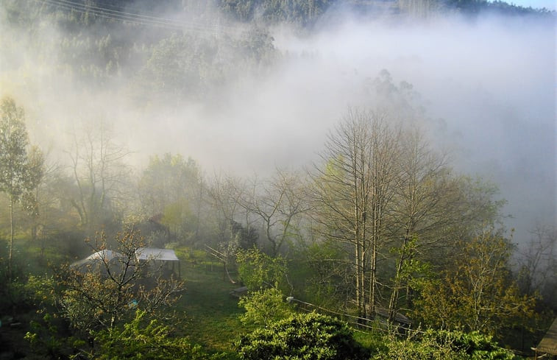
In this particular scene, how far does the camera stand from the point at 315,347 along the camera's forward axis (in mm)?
8602

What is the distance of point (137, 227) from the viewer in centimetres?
2848

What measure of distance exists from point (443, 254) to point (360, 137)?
7259mm

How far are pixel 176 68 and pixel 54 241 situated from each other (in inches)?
2445

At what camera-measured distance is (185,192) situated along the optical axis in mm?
35219

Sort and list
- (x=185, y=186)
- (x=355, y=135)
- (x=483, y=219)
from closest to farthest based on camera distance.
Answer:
1. (x=355, y=135)
2. (x=483, y=219)
3. (x=185, y=186)

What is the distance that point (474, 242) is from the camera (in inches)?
631

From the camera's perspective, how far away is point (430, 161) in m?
17.9

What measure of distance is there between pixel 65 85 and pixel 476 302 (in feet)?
224

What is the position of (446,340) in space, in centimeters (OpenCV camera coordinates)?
(392, 375, 844)

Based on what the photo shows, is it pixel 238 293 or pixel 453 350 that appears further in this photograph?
pixel 238 293

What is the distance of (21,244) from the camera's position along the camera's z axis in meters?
22.0

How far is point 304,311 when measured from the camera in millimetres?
16062

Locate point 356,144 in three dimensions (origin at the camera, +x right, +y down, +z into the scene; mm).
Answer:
(3594, -1628, 16641)

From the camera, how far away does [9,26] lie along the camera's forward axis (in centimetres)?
7150

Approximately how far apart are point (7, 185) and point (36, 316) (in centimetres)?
804

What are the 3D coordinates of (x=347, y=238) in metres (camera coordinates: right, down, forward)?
(3.25, 2.73, 16.95)

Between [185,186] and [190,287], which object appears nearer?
[190,287]

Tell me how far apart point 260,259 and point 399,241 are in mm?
7308

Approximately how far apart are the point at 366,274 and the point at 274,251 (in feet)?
21.9

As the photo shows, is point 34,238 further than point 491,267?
Yes

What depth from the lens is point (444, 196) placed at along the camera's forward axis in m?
17.9

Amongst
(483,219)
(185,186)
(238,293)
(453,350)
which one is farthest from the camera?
(185,186)
